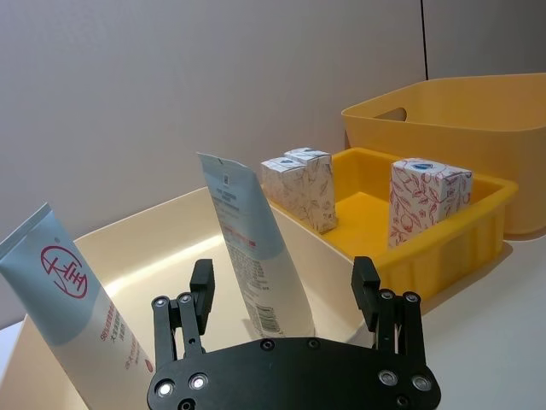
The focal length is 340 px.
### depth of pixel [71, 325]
Approximately 190 mm.

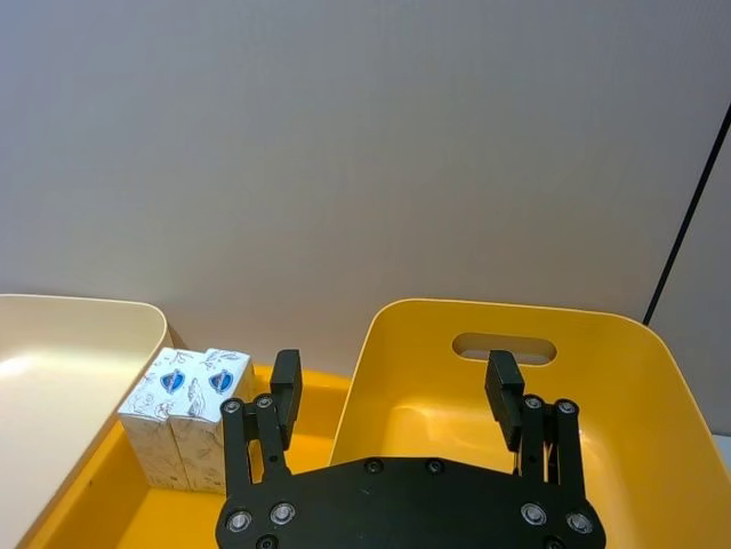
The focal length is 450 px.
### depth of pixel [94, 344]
Approximately 465 mm.

